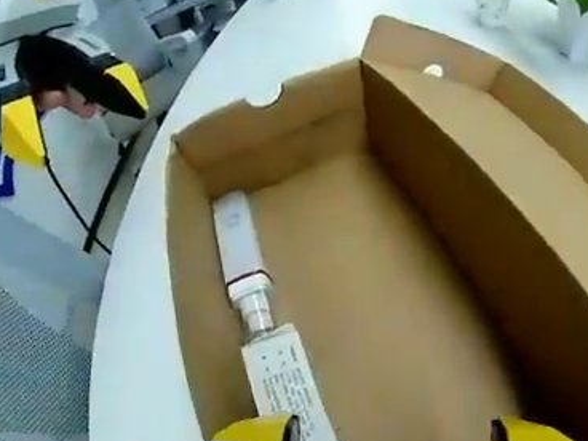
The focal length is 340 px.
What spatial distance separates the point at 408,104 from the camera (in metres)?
0.191

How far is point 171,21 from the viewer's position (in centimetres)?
253.8

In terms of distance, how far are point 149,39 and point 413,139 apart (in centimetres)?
175.8

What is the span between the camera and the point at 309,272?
9.09 inches

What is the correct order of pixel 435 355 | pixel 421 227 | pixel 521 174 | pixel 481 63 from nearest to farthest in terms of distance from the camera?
1. pixel 521 174
2. pixel 435 355
3. pixel 421 227
4. pixel 481 63

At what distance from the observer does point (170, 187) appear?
19.7cm

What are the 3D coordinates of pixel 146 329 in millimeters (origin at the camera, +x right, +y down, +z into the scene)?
(-125, 81, 247)

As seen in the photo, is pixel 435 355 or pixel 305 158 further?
pixel 305 158

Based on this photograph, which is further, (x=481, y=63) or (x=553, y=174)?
(x=481, y=63)

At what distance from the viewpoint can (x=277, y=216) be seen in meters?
0.271

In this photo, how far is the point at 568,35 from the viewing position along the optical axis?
33.0 cm

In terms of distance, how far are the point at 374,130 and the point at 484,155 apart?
4.82 inches

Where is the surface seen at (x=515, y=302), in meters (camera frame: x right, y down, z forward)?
(0.111, 0.041, 0.141)

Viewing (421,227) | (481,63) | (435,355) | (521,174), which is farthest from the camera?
(481,63)

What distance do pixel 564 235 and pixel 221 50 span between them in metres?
0.654

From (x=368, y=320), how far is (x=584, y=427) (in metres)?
0.141

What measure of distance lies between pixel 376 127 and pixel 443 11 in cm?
46.4

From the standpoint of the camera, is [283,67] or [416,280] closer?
[416,280]

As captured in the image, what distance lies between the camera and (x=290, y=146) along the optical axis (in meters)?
0.270

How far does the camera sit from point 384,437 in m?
0.153

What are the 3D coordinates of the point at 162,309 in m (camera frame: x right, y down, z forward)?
(-0.110, 0.066, 0.255)

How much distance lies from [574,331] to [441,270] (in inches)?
4.21

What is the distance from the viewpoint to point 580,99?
0.935 feet
